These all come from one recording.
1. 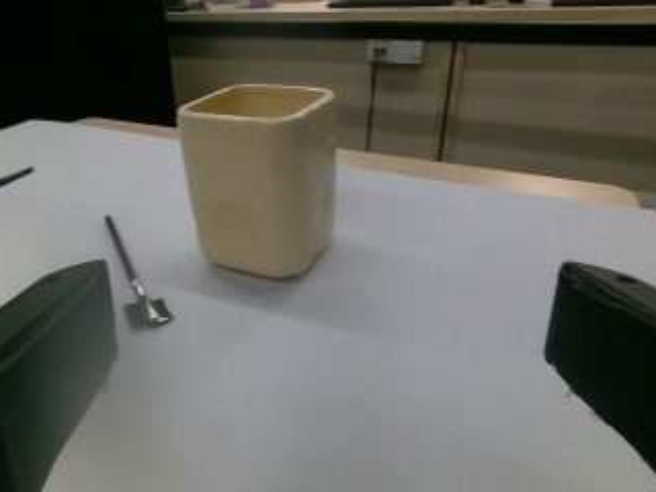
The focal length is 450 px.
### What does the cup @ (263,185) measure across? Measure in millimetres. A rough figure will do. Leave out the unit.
96

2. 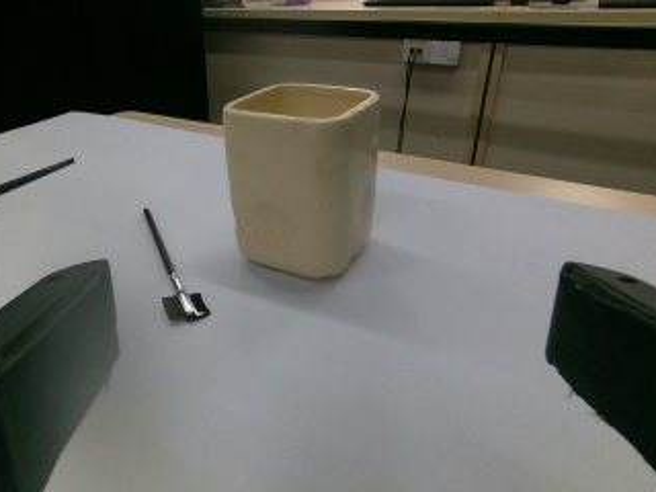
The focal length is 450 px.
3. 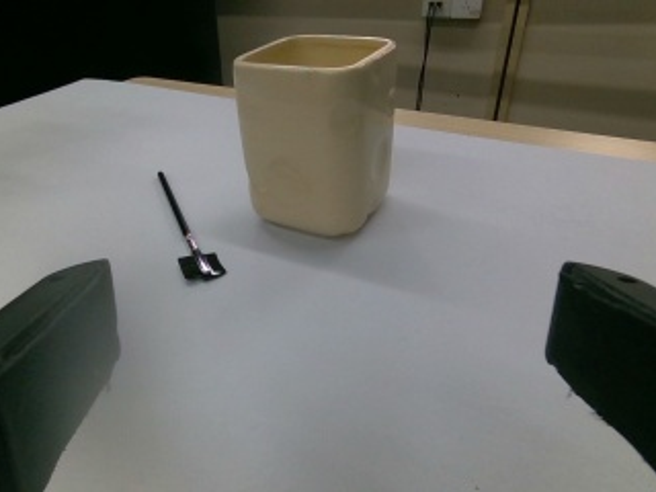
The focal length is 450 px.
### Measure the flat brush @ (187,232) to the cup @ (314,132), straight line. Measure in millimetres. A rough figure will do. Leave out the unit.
117

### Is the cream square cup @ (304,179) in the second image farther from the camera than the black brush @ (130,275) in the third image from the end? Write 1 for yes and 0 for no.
0

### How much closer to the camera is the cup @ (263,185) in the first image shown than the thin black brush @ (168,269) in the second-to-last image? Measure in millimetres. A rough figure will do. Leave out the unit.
53

